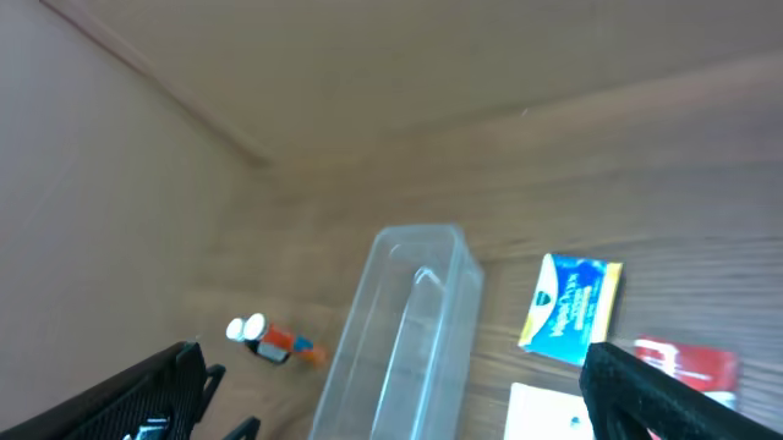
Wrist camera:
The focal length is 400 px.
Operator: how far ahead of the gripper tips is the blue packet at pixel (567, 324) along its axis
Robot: 25.7 centimetres.
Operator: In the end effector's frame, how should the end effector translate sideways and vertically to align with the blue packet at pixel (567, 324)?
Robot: 18.4 centimetres to the right, then 20.0 centimetres down.
